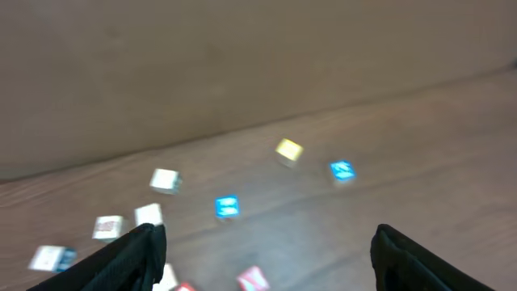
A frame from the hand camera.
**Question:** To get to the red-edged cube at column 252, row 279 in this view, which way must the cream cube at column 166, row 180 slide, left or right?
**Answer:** right

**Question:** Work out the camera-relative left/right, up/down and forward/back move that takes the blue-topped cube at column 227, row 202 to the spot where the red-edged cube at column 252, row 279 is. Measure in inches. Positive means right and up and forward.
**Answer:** +1.5, -3.5, -2.1

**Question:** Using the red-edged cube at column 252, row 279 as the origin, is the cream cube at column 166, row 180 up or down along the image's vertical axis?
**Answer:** up

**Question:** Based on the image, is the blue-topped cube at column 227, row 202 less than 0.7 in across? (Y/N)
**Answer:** N

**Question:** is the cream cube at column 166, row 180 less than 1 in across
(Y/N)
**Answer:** N

